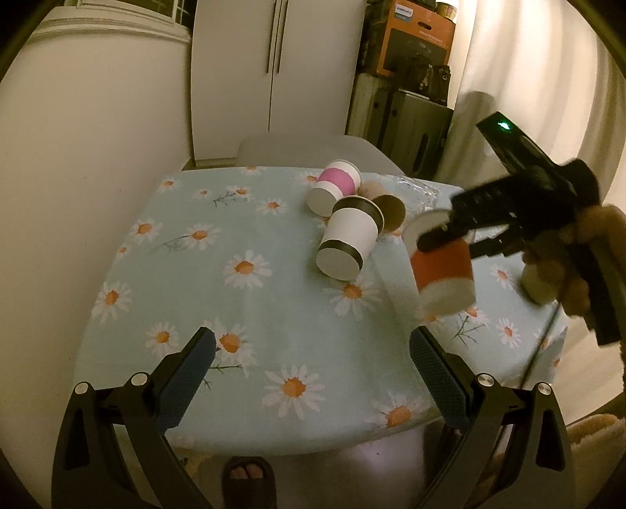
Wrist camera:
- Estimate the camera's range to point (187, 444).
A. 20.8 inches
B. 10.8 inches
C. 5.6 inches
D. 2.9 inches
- C. 5.6 inches
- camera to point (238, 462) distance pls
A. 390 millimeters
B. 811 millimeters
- A. 390 millimeters
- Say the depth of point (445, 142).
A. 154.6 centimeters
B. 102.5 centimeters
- B. 102.5 centimeters
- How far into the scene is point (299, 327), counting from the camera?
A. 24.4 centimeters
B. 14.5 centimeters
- A. 24.4 centimeters
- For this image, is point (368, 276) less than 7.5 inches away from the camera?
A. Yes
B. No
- B. No
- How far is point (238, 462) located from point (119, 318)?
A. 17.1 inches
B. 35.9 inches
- A. 17.1 inches
